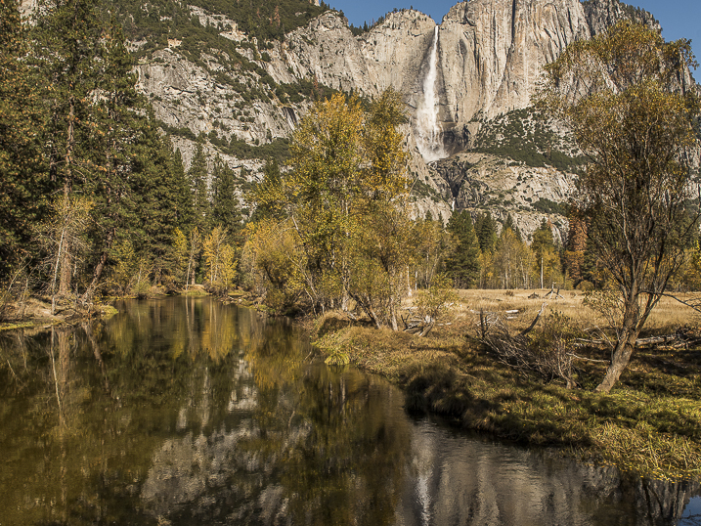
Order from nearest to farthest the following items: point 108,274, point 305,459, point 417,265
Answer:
1. point 305,459
2. point 417,265
3. point 108,274

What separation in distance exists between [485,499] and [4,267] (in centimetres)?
3626

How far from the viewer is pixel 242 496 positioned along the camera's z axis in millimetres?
9313

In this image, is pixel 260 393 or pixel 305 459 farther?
pixel 260 393

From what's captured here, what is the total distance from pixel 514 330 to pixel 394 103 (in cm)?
1574

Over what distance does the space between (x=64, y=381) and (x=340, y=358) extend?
11465 millimetres

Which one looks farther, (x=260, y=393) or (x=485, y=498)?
(x=260, y=393)

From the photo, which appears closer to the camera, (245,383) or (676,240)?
(676,240)

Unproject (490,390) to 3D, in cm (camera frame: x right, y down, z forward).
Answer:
(447, 406, 1455)

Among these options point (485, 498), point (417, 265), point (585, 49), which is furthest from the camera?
point (417, 265)

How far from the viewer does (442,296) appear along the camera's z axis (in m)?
23.6

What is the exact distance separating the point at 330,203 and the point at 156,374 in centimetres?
1446

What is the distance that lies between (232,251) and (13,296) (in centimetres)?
4469

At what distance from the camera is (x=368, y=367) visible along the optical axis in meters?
21.5

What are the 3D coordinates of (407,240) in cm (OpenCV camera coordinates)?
(315, -123, 2540)

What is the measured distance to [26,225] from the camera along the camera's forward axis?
1305 inches

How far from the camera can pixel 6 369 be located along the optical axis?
64.8 ft

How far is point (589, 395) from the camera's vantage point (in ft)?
43.3

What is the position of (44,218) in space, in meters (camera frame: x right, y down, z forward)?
(-22.65, -3.26, 35.92)

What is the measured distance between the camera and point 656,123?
495 inches

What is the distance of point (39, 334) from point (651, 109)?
33.3m

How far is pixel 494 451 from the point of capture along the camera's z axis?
37.4 feet

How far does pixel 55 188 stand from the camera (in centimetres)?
3817
